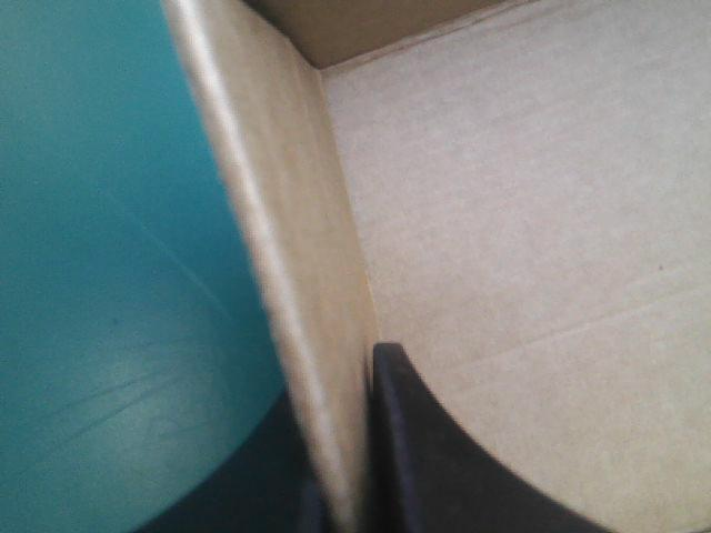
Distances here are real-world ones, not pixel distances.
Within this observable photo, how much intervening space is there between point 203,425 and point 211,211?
87 millimetres

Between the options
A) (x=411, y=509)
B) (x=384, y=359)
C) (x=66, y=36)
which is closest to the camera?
(x=411, y=509)

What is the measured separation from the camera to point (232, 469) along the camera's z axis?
2.87 inches

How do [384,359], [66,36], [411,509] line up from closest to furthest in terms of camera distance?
[411,509] < [384,359] < [66,36]

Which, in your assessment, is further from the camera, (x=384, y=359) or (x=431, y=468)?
(x=384, y=359)

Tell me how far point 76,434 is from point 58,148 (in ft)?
0.381

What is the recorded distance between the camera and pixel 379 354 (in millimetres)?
109

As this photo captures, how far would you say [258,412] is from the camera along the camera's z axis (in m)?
0.223

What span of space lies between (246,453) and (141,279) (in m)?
0.160

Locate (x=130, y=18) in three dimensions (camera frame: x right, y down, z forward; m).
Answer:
(-0.086, -0.086, 0.216)

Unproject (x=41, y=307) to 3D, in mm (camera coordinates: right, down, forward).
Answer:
(-125, 27, 223)

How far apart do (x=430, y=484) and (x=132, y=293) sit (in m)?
0.182

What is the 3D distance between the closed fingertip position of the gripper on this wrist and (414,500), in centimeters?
5.6

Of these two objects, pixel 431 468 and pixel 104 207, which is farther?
pixel 104 207

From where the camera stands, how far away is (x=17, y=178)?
221 mm

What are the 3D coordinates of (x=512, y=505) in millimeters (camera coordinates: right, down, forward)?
(18, 30, 62)

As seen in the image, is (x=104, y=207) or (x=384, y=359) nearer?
(x=384, y=359)

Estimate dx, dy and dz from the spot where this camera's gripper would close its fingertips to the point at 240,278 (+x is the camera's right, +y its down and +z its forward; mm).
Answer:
(-46, -16, 100)

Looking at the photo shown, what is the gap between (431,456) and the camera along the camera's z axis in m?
0.075

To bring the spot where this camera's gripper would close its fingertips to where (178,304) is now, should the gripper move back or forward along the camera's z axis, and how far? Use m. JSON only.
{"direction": "forward", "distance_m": 0.102}

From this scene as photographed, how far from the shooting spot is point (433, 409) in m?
0.088

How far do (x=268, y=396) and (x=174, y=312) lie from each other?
5.1cm

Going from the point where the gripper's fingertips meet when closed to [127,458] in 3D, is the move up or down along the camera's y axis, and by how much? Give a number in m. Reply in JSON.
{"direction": "down", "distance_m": 0.058}

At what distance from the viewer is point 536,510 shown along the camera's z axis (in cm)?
6.1

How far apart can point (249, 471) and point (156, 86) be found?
0.597ft

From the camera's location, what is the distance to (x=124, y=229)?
0.220 m

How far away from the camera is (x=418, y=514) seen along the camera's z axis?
0.061 meters
